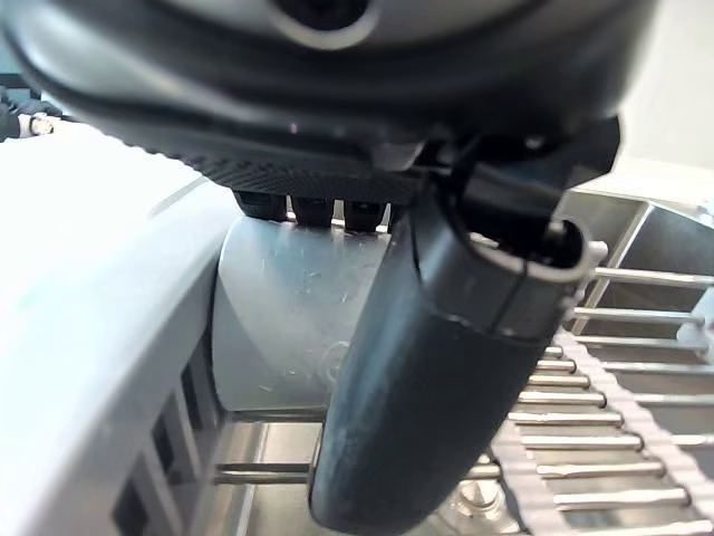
Q: Is the spot at (144, 415) in front of the spot at (559, 251), as seen from the camera? Reply YES or NO.
A: NO
Q: Is the spot at (355, 228) nearer the camera than the spot at (598, 76) is? Reply YES or NO.
A: NO
Q: Which is the far one, the spot at (167, 175) or the spot at (386, 298)?
A: The spot at (167, 175)
